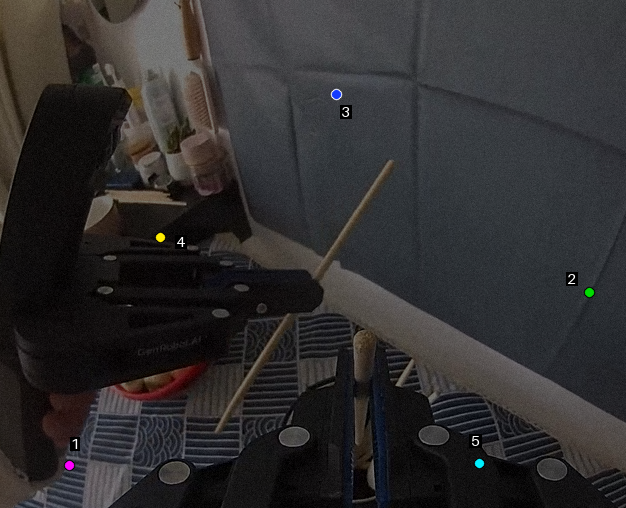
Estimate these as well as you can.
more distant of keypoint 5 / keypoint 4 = keypoint 4
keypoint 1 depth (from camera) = 39 cm
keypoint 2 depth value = 29 cm
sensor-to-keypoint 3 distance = 40 cm
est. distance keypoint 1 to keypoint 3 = 58 cm
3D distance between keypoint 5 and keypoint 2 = 31 cm
